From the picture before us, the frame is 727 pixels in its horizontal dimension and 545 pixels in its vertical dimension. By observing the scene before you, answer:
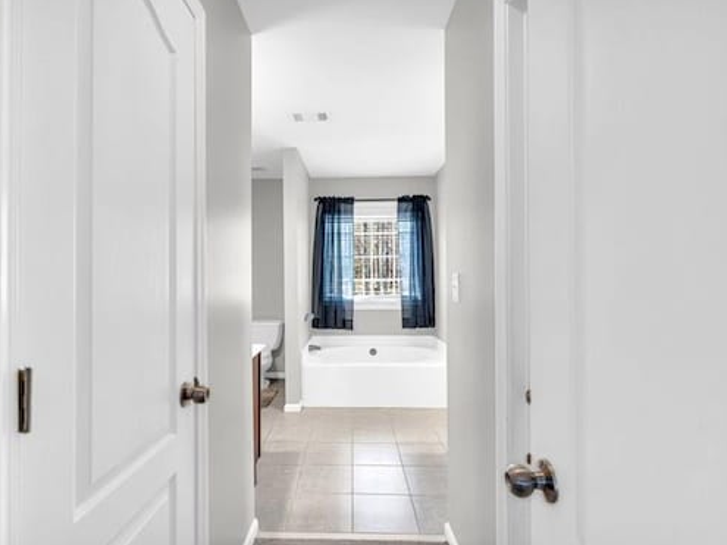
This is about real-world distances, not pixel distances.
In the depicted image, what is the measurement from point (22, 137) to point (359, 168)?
4778 millimetres

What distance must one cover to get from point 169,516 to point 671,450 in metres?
1.13

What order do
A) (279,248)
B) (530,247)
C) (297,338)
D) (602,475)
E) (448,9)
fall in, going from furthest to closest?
(279,248) > (297,338) > (448,9) > (530,247) > (602,475)

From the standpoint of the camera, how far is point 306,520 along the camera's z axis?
242cm

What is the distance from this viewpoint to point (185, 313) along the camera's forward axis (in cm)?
131

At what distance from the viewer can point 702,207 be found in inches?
19.2

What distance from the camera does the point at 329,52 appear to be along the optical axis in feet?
8.56

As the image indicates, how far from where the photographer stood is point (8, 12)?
0.59m

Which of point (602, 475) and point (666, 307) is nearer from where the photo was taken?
point (666, 307)

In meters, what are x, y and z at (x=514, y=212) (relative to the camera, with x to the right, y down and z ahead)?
(0.44, -0.18, 1.45)

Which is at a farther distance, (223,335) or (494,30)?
(223,335)

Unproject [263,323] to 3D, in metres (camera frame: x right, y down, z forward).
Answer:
(-1.16, 0.59, 5.47)

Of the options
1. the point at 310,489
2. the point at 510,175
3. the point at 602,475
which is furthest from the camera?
the point at 310,489

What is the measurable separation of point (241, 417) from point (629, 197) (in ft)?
6.04

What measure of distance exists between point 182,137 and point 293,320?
3.33m

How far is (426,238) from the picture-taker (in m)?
5.73

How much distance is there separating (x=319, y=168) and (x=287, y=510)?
3.63 meters

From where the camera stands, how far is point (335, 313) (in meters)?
5.68

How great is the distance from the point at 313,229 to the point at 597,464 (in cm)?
518

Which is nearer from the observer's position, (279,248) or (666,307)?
(666,307)

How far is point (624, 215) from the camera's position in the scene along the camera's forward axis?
1.96ft

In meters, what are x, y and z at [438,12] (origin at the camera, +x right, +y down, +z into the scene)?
(0.34, -1.20, 2.23)

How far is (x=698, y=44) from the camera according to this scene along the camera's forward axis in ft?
1.62
